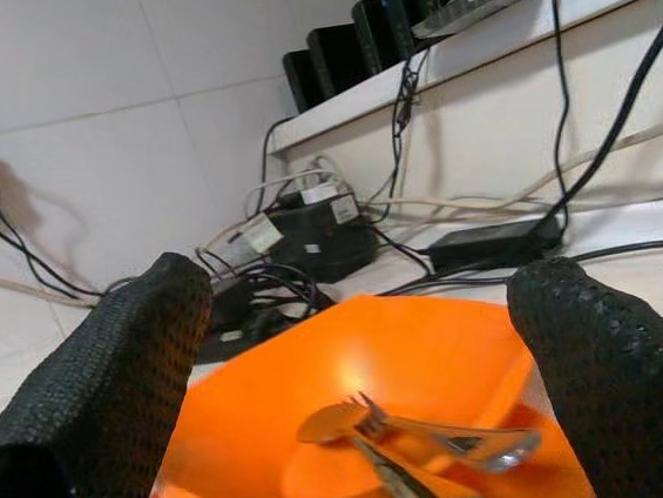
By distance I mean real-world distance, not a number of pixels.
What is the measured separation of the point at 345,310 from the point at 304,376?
0.05m

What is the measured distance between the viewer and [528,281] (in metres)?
0.09

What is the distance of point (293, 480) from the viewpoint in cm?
26.0

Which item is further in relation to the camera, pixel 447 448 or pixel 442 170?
pixel 442 170

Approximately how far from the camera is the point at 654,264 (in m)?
0.38

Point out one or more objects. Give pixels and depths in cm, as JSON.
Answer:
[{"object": "fork", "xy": [427, 429], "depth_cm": 18.5}, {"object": "spoon", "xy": [394, 480], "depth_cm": 15.1}]

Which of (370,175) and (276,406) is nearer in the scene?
(276,406)

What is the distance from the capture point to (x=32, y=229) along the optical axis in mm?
651

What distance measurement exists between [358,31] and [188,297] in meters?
0.67

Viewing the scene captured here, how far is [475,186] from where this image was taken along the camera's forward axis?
55.9cm

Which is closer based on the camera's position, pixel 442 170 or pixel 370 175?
pixel 442 170

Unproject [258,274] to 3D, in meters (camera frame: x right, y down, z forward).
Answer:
(-0.087, 0.030, 0.563)

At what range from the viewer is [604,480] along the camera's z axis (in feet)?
0.23

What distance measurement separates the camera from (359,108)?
0.64 meters

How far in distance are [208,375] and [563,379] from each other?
25.4 centimetres

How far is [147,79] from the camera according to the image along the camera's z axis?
74.5 cm

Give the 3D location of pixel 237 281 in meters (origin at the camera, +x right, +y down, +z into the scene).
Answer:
(-0.105, 0.036, 0.526)

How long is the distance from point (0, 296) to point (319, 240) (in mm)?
433
